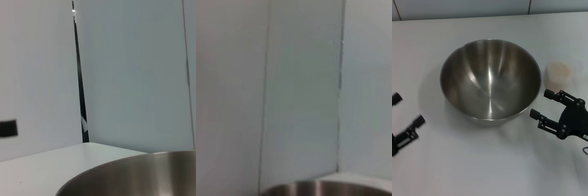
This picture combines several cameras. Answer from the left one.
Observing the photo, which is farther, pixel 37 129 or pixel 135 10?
pixel 37 129

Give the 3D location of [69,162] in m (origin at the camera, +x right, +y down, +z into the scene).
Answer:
(-0.066, 0.152, 0.823)

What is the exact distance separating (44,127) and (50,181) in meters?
0.287

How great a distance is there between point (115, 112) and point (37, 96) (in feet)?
0.718

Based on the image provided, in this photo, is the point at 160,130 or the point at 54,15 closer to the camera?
the point at 160,130

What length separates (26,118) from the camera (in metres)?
0.941

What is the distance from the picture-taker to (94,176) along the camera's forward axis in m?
0.393

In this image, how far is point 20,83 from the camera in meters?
0.927

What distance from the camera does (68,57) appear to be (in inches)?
38.99

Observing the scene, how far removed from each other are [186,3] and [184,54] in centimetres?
9.9

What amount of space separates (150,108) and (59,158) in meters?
0.268

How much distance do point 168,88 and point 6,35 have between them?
1.457 ft

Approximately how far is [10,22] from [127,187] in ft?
2.076

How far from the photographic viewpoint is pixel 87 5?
3.010ft

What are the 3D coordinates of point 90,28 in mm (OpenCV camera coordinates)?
(-20, -187, 925)

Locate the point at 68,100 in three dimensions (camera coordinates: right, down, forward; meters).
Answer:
(-0.085, 0.007, 1.001)

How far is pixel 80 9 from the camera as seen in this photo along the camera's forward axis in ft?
3.114

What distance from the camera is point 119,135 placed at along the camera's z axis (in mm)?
893

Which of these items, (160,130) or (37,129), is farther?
(37,129)

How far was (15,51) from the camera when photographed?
91.4cm

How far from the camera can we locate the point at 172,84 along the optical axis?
0.707 meters
